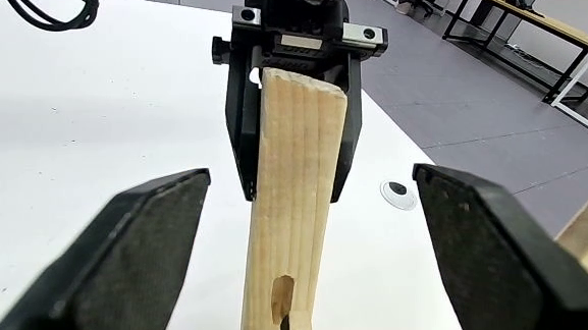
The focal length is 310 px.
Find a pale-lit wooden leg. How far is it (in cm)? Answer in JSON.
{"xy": [302, 109], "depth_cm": 12.5}
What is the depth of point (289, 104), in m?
0.12
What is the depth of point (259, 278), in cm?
14.5
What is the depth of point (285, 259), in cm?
14.4
